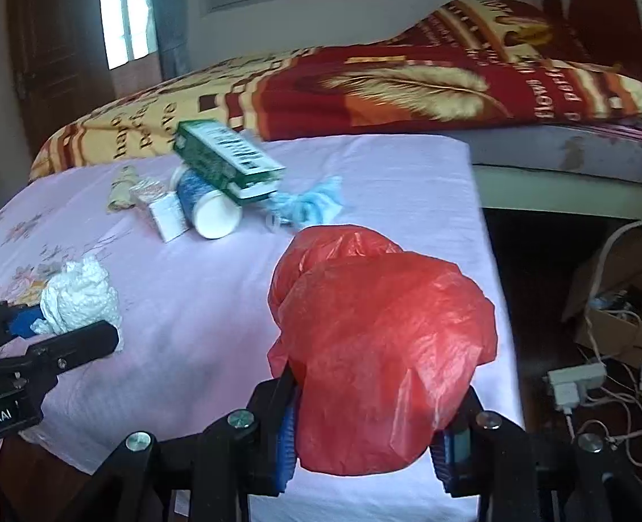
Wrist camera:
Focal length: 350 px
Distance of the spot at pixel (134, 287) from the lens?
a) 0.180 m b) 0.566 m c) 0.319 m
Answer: c) 0.319 m
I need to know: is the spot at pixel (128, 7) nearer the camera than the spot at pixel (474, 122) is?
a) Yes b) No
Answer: b) No
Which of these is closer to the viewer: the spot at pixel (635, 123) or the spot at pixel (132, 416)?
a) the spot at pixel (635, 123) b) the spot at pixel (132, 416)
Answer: b) the spot at pixel (132, 416)
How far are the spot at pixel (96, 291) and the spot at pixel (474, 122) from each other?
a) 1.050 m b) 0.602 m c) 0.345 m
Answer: b) 0.602 m
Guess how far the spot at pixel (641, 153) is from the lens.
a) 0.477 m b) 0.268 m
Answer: a) 0.477 m
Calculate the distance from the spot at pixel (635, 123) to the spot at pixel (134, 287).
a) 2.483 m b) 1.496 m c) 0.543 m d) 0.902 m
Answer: d) 0.902 m
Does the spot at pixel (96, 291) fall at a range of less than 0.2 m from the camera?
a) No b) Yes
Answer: b) Yes
